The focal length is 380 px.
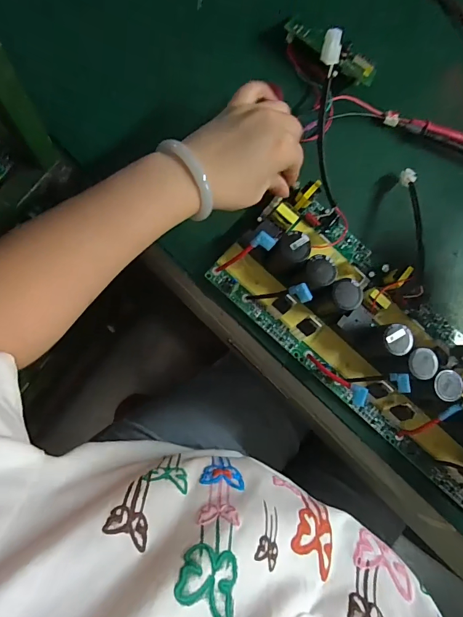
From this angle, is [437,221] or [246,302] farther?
[437,221]

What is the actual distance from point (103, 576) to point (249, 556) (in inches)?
2.99

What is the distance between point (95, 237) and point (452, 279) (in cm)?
36.8

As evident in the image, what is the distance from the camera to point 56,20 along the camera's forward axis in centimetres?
34.9

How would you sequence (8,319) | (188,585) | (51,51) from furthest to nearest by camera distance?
1. (51,51)
2. (8,319)
3. (188,585)

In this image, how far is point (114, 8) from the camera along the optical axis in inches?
14.87

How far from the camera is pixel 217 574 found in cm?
18.6

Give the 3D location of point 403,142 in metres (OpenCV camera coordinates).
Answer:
(0.187, -0.180, 0.409)

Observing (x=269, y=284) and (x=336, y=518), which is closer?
(x=336, y=518)

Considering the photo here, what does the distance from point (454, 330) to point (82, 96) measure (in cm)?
44.3

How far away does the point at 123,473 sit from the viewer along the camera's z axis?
254 mm

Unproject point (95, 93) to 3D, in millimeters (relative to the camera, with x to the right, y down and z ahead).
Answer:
(-135, -213, 373)

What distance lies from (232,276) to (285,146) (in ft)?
0.420

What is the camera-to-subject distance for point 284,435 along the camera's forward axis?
54.0 centimetres

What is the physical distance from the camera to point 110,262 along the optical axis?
0.276m

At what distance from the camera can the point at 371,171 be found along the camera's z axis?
1.366ft

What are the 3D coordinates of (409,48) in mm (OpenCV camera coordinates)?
(217, -318, 461)

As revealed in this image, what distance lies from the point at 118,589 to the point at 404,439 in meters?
0.302

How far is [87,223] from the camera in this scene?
0.263 metres

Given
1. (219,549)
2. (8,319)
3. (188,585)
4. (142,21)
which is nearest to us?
(188,585)

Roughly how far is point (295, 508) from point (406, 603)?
9.5 cm

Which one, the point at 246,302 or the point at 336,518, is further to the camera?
the point at 246,302

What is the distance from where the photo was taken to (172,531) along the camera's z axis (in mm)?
204
